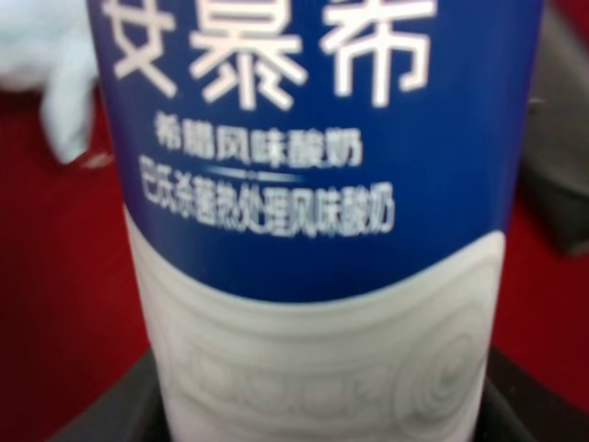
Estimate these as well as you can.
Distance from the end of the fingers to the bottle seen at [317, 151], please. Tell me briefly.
The gap is 7.4 cm.
